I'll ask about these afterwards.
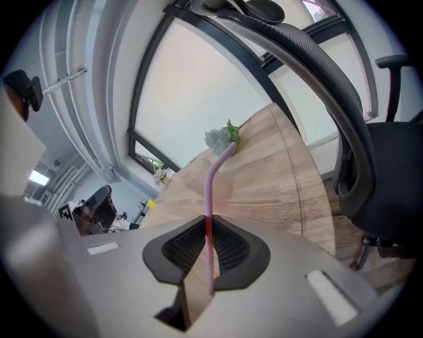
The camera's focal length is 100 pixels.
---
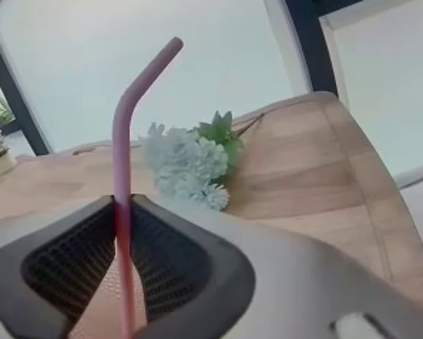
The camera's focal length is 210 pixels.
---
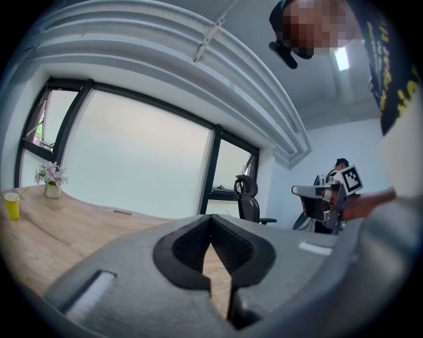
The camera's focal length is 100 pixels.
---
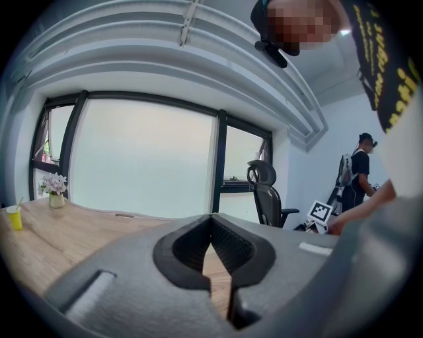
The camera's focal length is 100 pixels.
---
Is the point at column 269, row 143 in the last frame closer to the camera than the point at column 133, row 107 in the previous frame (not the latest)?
no
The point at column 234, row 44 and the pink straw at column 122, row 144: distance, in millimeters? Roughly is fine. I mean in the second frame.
754 mm
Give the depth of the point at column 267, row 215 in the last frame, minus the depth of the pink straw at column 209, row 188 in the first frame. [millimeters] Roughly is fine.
393 mm
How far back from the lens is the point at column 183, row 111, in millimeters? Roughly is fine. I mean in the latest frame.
997 mm
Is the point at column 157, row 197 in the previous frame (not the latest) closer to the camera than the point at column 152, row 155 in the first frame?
yes
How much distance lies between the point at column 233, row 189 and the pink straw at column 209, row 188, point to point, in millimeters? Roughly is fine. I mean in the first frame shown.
147 mm
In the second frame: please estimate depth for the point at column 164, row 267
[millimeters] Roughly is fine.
96 mm
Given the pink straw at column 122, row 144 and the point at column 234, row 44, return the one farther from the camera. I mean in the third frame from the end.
the point at column 234, row 44
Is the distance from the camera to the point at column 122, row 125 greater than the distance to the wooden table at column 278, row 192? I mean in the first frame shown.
yes
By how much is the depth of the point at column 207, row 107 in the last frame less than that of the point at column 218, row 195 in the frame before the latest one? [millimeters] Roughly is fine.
201 mm
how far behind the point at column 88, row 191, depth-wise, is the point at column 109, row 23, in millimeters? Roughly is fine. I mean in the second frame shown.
266 mm
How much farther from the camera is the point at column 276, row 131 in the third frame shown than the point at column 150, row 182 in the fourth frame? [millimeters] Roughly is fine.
552 mm
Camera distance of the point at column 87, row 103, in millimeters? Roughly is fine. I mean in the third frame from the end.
967 mm
